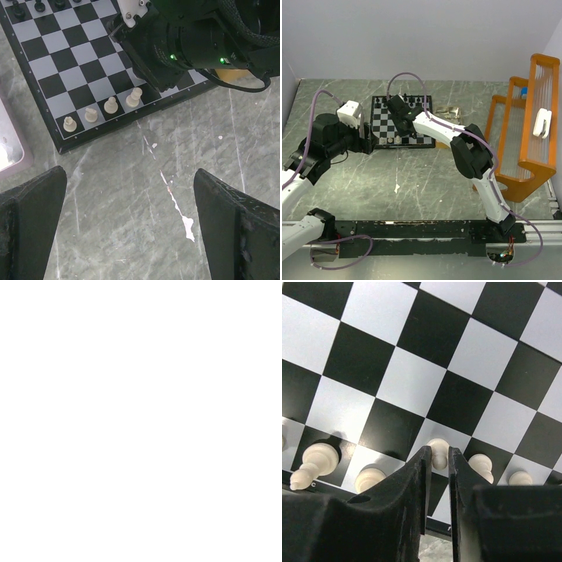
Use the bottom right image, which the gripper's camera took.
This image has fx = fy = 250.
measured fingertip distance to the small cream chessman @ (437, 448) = 10 mm.
